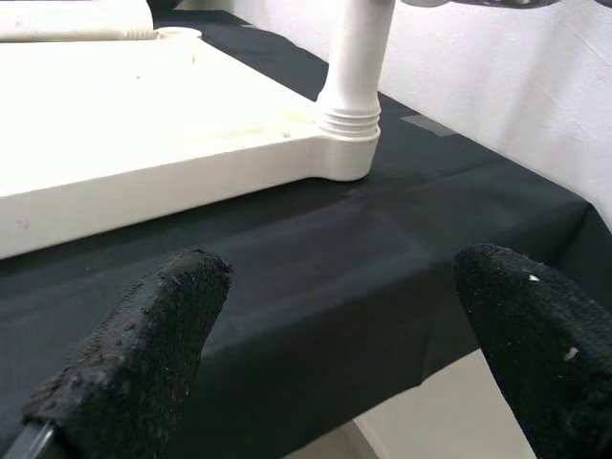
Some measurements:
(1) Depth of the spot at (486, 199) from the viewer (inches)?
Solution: 13.8 in.
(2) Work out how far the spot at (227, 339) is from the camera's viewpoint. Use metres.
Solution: 0.196 m.
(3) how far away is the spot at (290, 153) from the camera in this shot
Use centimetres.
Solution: 29.7 cm.
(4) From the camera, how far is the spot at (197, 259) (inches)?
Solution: 3.5 in.
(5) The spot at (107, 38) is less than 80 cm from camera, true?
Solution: Yes.
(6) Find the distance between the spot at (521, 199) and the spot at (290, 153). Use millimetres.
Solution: 217 mm.
